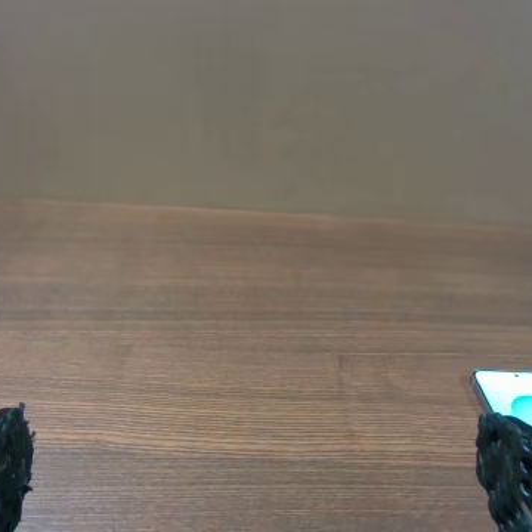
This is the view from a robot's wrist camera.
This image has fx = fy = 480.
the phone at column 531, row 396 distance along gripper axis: 0.201 metres
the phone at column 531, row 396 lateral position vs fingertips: right by 0.196 metres
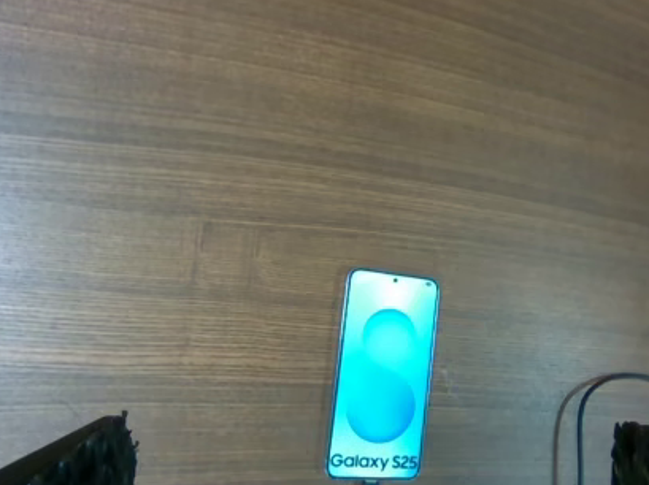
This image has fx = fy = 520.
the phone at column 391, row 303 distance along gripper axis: 0.251 metres
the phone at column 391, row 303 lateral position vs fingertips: right by 0.006 metres
